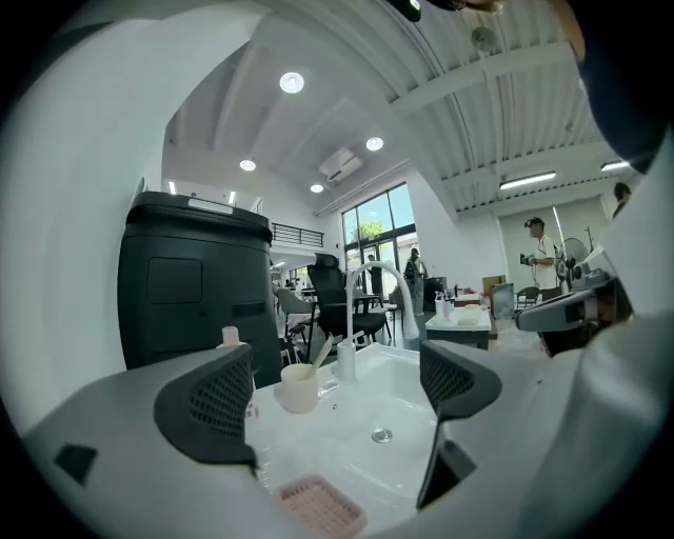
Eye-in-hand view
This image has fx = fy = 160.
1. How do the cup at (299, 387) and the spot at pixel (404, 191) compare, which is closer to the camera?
The cup at (299, 387).
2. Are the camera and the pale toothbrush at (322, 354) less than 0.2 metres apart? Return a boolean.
False
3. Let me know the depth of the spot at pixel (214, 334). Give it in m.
0.4 metres.
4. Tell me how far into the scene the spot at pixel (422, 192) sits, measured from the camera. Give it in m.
4.4 metres.
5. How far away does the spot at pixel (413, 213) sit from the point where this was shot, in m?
4.6 metres.
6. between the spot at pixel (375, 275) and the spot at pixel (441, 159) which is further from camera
The spot at pixel (375, 275).
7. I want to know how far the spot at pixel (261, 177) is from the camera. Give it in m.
5.0 metres.
